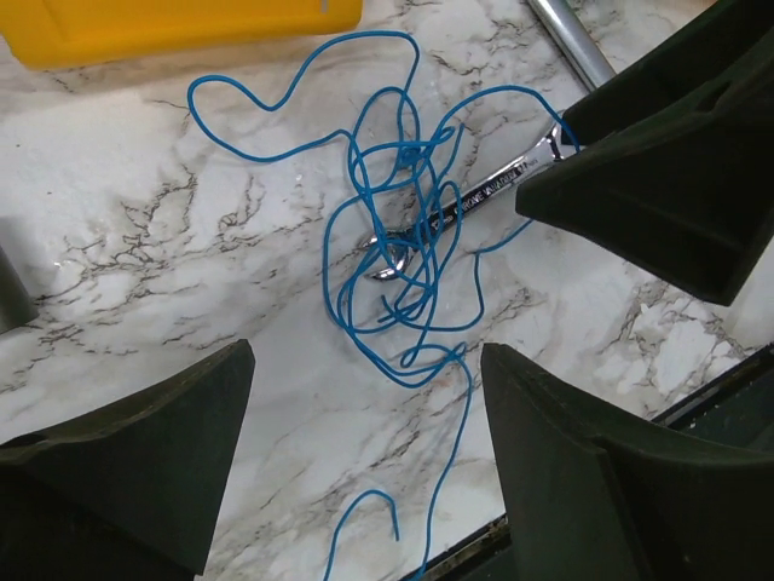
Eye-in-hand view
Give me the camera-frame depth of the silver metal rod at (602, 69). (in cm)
Its depth is about 26.0 centimetres.
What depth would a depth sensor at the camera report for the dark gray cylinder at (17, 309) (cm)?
Its depth is about 16.3 centimetres.
